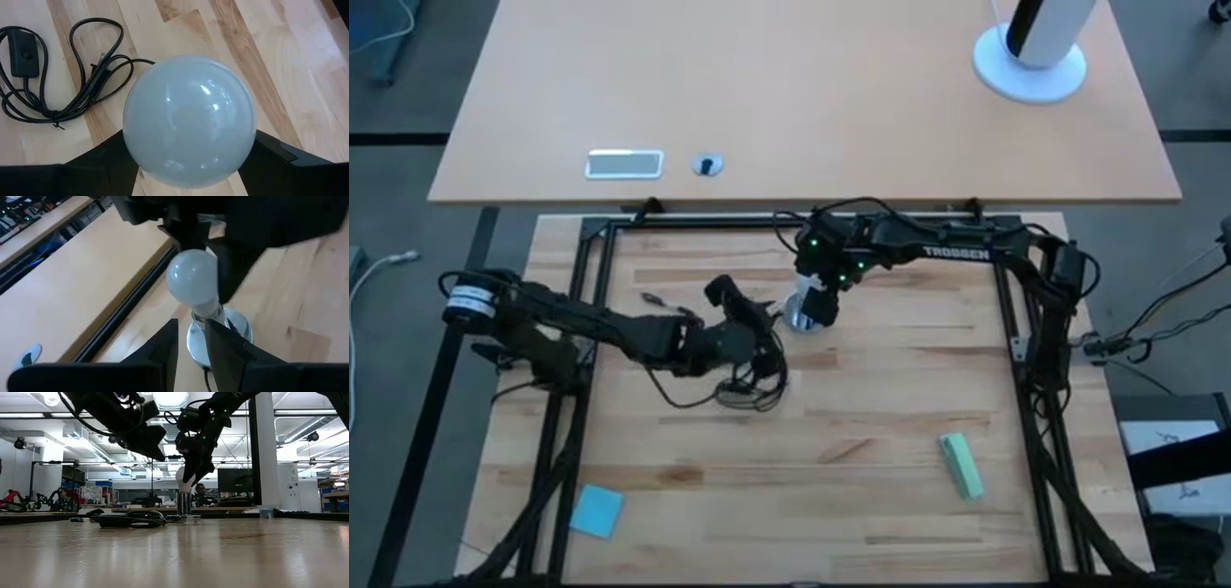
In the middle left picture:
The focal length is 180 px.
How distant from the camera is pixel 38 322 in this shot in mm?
512

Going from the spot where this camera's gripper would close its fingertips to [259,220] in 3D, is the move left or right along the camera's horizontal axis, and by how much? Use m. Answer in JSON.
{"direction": "right", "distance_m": 0.030}

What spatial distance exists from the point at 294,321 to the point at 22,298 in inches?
35.25

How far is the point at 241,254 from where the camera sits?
140 millimetres

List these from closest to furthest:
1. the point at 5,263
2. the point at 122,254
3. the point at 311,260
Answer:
the point at 311,260, the point at 122,254, the point at 5,263

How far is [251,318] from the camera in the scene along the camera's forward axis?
27.3 cm

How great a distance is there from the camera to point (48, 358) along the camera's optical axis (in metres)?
0.389

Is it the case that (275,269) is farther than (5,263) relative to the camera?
No

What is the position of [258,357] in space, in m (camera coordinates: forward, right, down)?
(0.061, 0.028, 0.021)

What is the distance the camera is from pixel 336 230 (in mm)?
94

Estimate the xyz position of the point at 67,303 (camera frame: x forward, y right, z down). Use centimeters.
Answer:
(52.3, -32.4, 2.2)

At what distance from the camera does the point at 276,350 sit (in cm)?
23.0

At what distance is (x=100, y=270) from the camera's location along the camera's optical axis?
58.0cm

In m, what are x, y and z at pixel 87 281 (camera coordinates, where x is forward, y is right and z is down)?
(0.558, -0.279, -0.044)

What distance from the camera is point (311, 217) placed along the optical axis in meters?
0.081

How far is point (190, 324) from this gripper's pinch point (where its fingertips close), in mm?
201

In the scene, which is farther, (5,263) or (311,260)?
(5,263)

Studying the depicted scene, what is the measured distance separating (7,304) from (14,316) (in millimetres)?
160

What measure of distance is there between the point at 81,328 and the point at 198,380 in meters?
0.306

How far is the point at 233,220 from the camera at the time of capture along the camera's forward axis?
10.0cm

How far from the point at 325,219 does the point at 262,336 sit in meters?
0.195

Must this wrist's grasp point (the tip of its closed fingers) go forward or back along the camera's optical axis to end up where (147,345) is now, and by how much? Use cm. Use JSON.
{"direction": "back", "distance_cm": 4.0}

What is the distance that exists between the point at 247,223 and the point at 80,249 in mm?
869

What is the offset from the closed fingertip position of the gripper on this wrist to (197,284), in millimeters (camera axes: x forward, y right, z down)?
(47, 9, -29)

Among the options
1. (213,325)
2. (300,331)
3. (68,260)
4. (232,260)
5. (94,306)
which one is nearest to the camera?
(213,325)

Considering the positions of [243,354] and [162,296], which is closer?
[243,354]

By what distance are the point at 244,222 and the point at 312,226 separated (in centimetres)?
3.1
